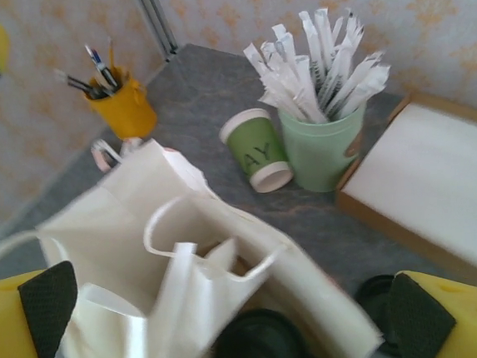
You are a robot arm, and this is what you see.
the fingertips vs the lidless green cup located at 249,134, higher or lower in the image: lower
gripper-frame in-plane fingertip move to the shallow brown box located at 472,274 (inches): right 10.7, down 7.7
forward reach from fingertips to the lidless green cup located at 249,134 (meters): 0.392
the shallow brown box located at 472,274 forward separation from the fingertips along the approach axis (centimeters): 20.0
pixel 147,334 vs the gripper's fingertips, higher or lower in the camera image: lower
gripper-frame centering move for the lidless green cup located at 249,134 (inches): right 1.3, down 4.1
